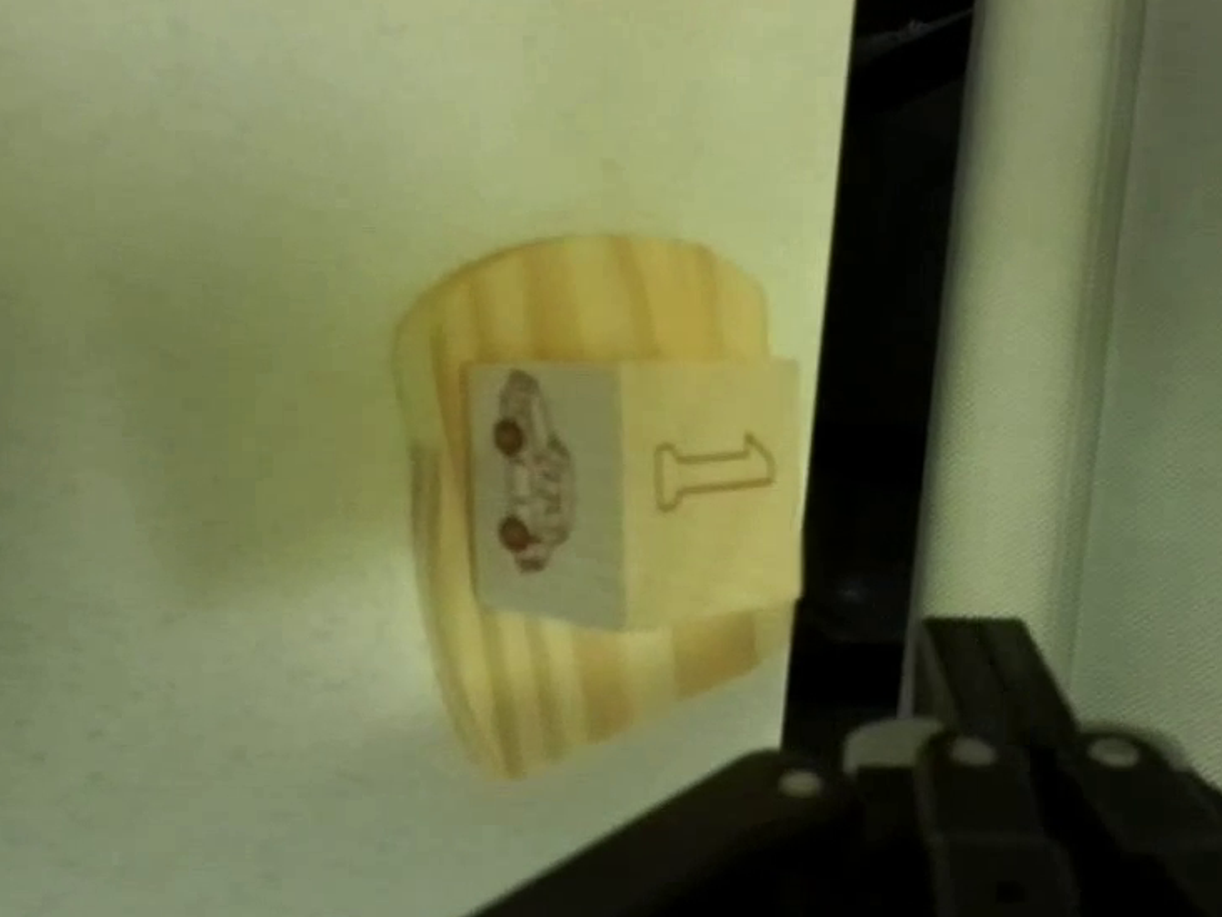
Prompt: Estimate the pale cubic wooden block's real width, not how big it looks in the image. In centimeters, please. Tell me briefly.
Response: About 4.2 cm, judging by the image.

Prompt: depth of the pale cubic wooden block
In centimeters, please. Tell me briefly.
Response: Maybe 13.9 cm.

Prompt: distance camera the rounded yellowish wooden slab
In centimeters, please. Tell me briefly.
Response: Somewhere near 16.9 cm.

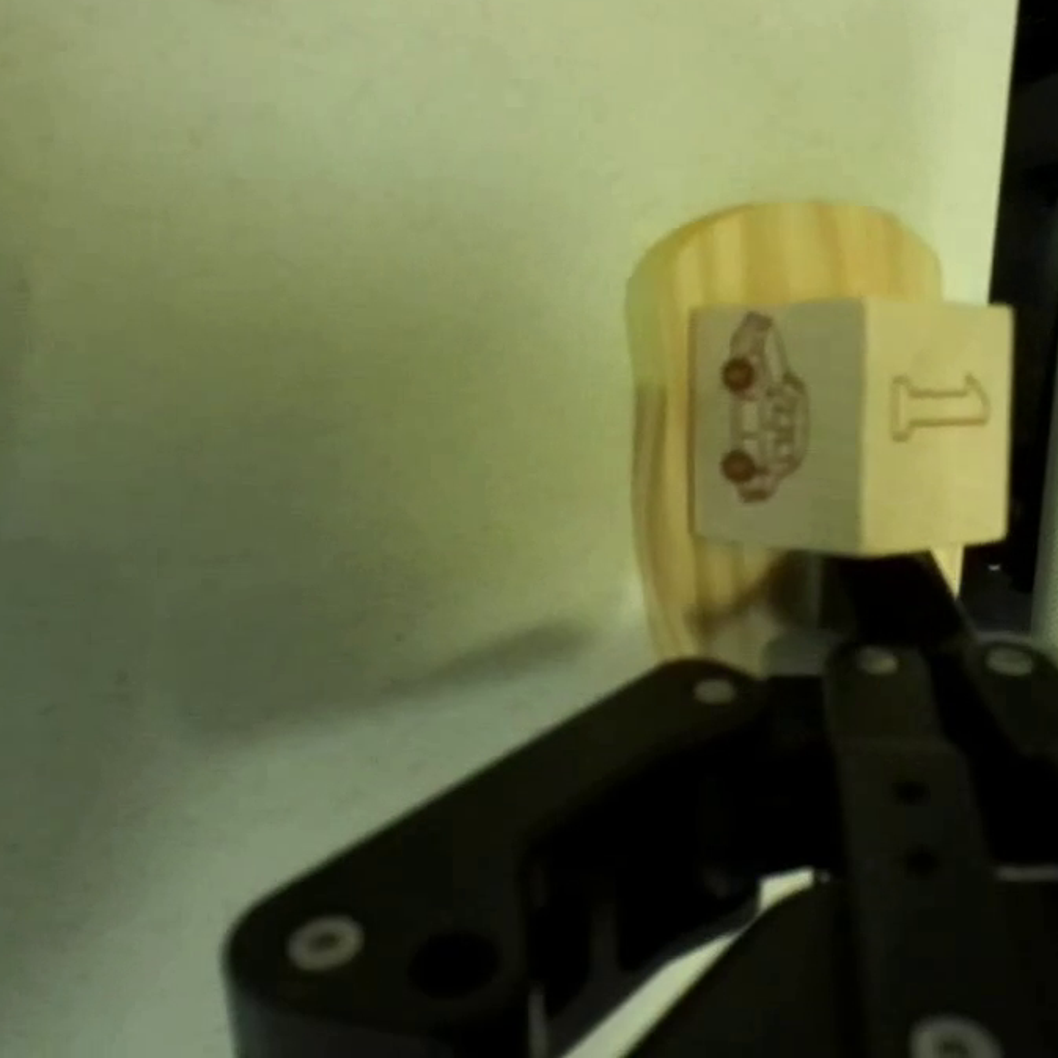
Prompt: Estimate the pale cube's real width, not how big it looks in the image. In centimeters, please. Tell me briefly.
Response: About 4.3 cm, judging by the image.

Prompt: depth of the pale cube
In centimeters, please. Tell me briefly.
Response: Maybe 14.5 cm.

